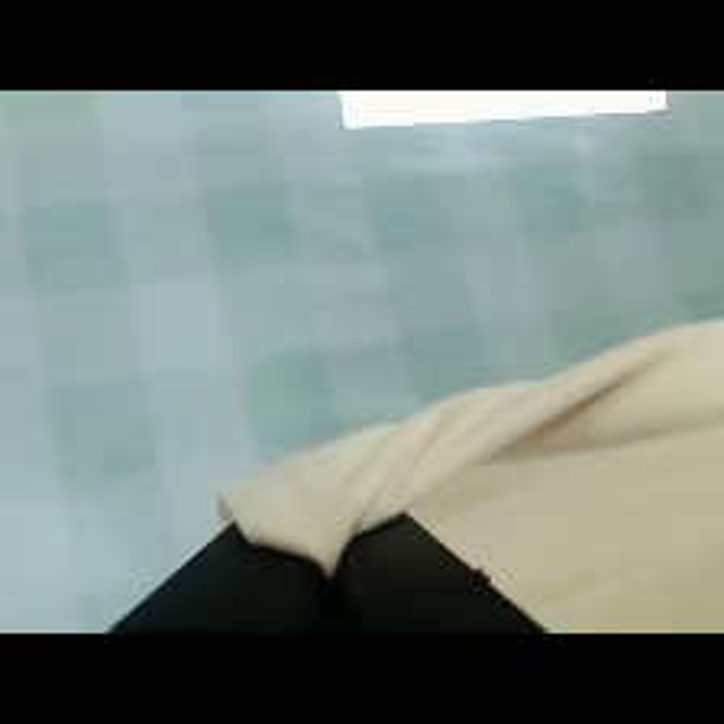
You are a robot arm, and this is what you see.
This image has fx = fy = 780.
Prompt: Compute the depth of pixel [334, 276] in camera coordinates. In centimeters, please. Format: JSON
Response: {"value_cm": 35.5}

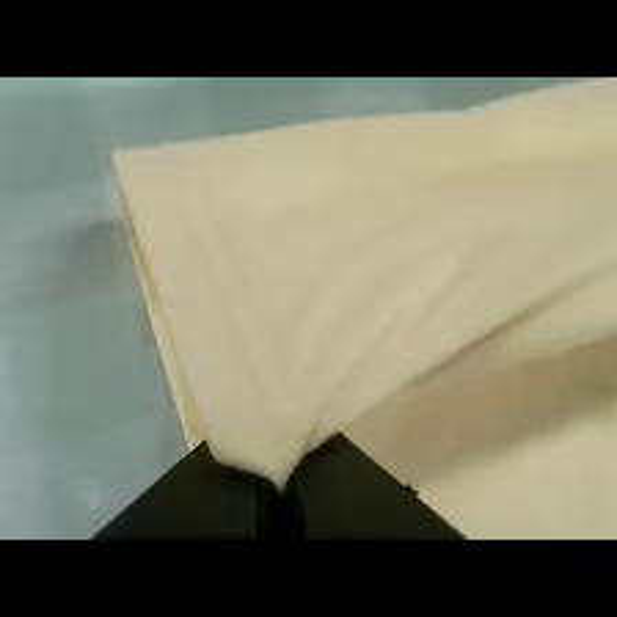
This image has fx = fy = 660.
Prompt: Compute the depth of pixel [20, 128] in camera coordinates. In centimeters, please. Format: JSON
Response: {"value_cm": 20.3}

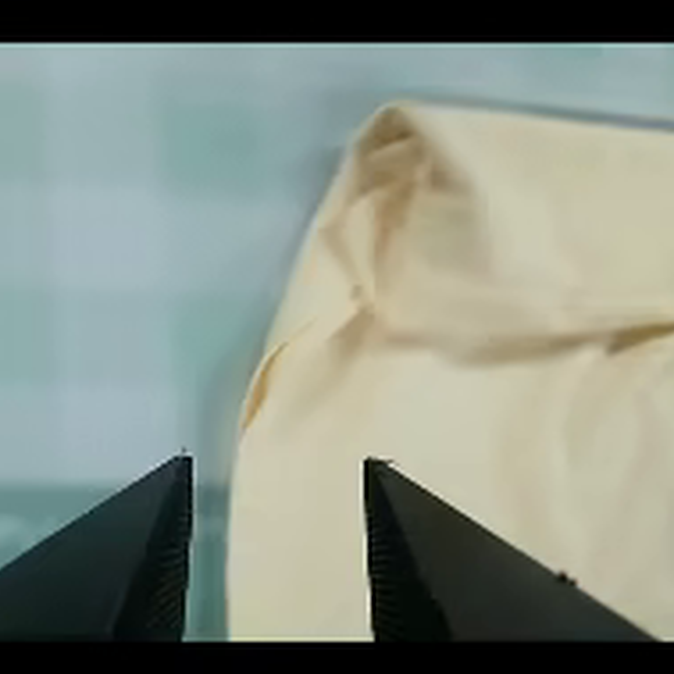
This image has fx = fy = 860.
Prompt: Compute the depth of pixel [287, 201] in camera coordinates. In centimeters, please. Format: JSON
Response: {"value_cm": 33.1}

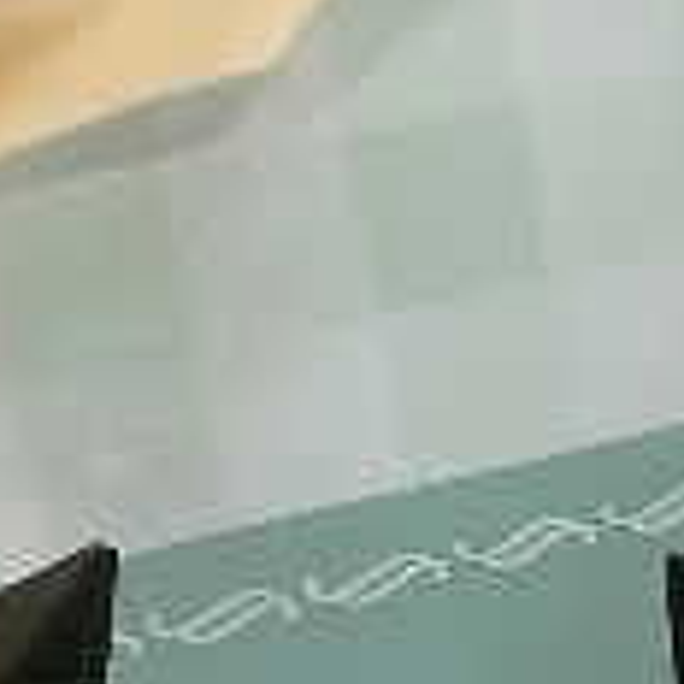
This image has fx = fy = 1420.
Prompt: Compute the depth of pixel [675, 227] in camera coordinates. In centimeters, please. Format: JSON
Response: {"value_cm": 31.6}

